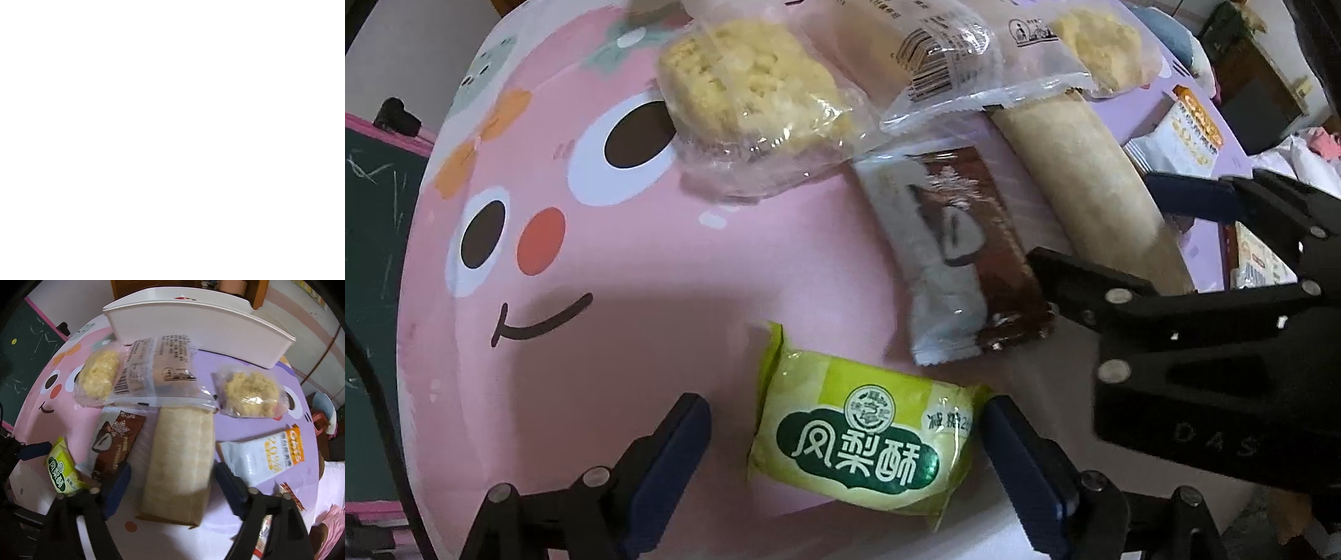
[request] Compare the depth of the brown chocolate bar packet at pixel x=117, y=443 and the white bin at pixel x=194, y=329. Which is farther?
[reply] the white bin
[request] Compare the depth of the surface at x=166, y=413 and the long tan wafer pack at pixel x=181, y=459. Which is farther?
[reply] the surface at x=166, y=413
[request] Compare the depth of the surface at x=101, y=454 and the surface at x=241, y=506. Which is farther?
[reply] the surface at x=101, y=454
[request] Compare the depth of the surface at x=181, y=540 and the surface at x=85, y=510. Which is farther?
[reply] the surface at x=181, y=540
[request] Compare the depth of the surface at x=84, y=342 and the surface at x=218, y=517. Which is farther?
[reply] the surface at x=84, y=342
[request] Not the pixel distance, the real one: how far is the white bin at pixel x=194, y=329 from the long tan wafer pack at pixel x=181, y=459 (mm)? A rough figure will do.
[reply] 174mm
